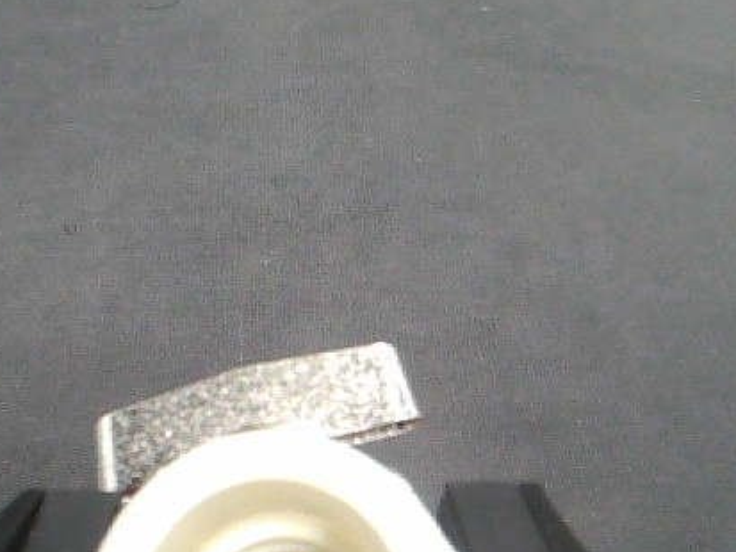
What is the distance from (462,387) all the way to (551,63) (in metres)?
0.292

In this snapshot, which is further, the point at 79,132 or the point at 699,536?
the point at 79,132

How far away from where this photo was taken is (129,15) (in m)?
0.682

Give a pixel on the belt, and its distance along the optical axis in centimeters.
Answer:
(314,392), 15.9 centimeters

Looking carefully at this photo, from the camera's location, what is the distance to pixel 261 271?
1.674 ft

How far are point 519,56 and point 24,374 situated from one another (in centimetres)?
41.0

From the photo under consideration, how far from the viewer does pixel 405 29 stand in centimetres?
67.3

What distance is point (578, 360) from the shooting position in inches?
18.69

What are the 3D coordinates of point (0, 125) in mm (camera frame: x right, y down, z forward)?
(-254, -105, 591)

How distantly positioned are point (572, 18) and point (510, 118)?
13.0cm

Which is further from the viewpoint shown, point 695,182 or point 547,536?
point 695,182

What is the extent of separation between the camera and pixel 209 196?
0.550 m

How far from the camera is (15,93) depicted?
61.6 cm

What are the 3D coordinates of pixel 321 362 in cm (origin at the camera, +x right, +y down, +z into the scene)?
(-0.9, 1.6, 16.5)

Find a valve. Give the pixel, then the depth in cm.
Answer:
(161, 547), 9.4 cm

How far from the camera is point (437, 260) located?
0.518 metres

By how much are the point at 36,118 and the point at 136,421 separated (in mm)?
507

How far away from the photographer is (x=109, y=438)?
0.148 metres
